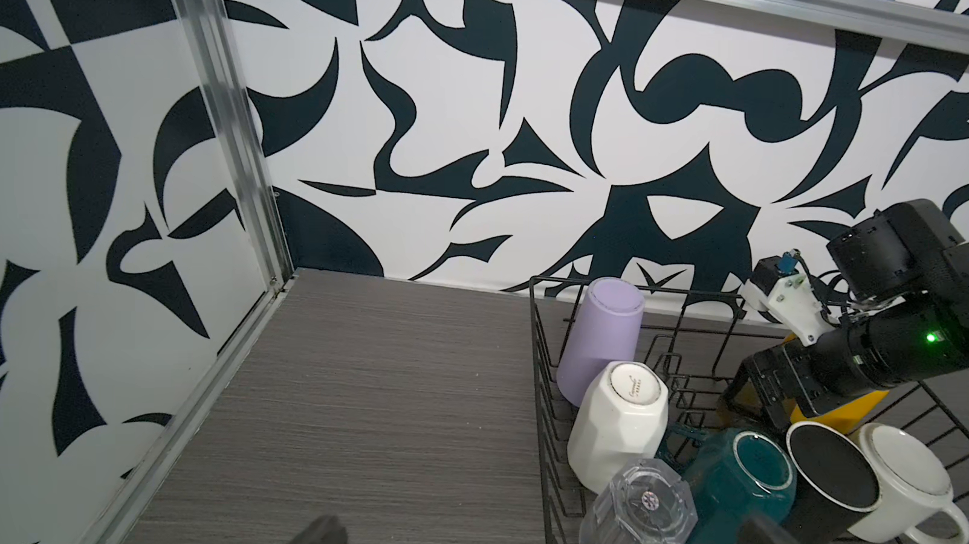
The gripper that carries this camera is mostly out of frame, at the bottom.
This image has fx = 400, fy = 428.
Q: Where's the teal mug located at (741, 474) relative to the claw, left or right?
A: right
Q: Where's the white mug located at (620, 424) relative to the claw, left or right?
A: right
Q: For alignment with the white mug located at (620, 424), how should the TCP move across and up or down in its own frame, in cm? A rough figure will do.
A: right 7 cm and down 14 cm
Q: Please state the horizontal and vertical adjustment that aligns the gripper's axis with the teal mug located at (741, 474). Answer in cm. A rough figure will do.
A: right 16 cm and down 15 cm
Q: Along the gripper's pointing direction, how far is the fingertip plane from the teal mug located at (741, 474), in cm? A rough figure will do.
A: 16 cm
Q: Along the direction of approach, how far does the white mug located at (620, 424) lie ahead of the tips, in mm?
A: 196 mm
